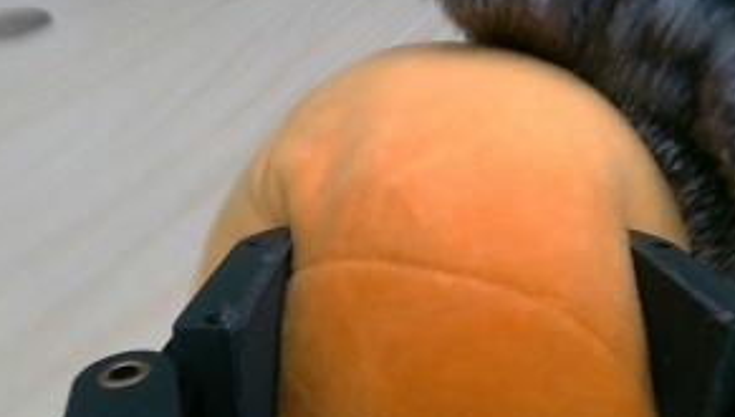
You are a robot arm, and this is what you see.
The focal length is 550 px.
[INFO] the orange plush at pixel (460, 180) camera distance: 8.0 centimeters.
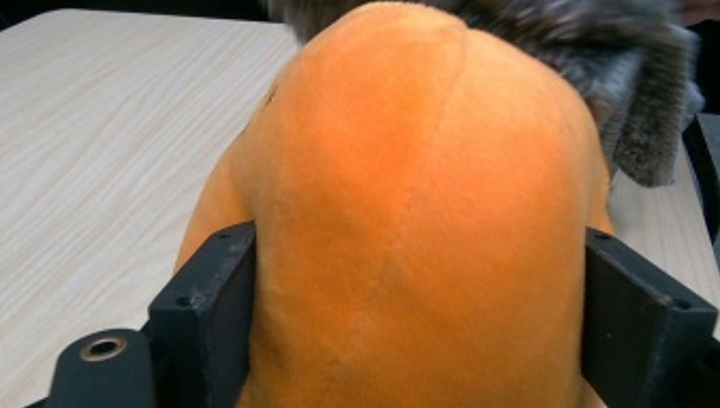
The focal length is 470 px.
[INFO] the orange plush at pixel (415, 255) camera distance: 6.7 centimeters.
